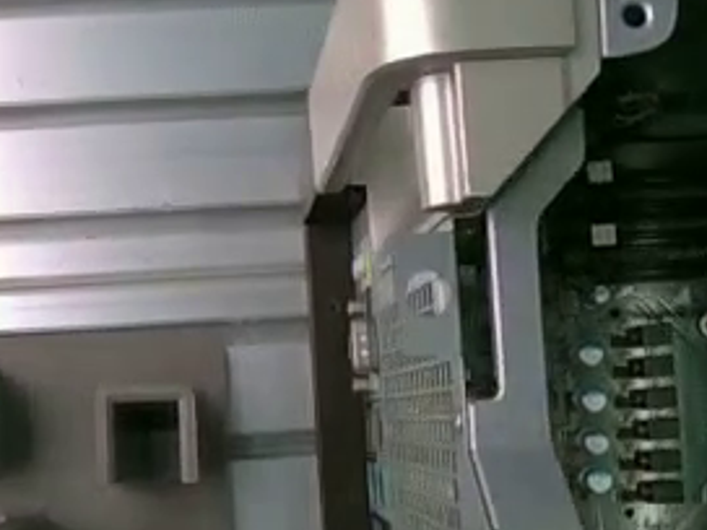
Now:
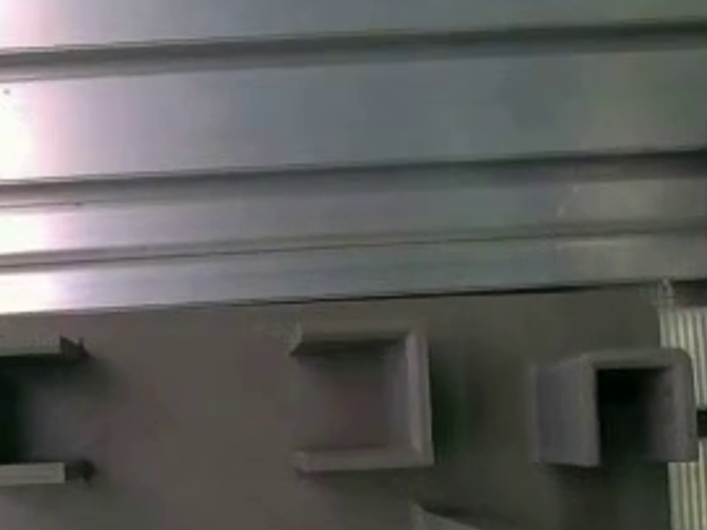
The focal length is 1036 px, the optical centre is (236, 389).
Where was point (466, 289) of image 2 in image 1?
[60, 329]
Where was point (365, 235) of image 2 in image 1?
out of view
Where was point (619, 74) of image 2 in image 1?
[200, 140]
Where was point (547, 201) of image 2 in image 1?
[133, 252]
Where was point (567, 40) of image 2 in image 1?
[156, 111]
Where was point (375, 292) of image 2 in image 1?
out of view
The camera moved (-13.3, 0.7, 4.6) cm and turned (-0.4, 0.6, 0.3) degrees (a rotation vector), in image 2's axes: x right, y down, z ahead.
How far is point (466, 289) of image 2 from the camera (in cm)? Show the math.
Same point in image 1: (60, 329)
Lens distortion: small
Corrected for the turn = (60, 329) rotated by (0.4, -0.6, -0.3) degrees = (48, 323)
Disparity in x = 48 - 466 = -418 px
Pixels from centre = 48 - 236 = -188 px
Depth = (focal length * move right - pixels from centre * move ahead) / disparity = (1036 * (-13.3) - (-188) * 4.6) / (-418) = (-13778.8 - (-864.8)) / (-418) = -12914 / (-418) = 30.9 cm
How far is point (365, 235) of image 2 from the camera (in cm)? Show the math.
Same point in image 1: out of view, so can't triangulate
Depth by eye ~ 31.0 cm
